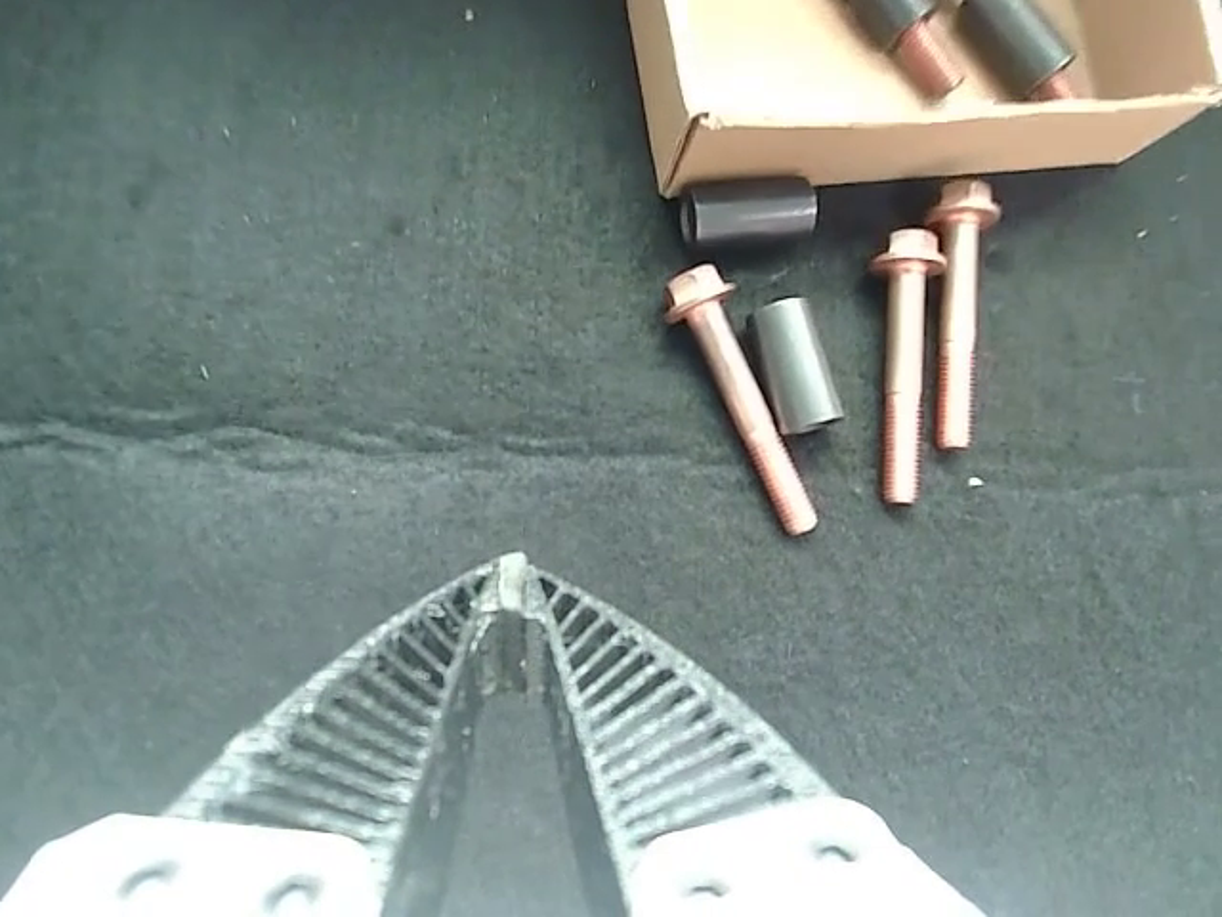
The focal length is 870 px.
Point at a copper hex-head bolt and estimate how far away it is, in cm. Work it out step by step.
Location: (697, 291)
Edges: (688, 272), (773, 507)
Span in pixels = √((773 - 688)² + (507 - 272)²) = 250 px
Physical span ≈ 6.5 cm
Depth = focal length · physical span / span in pixels = 870 · 6.5 / 250 = 22.6 cm
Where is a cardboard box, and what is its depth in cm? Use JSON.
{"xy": [770, 86], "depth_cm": 24.3}
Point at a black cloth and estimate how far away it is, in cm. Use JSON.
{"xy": [337, 256], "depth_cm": 22.6}
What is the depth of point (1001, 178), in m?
0.25
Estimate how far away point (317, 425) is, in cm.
21.8
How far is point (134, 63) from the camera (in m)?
0.23
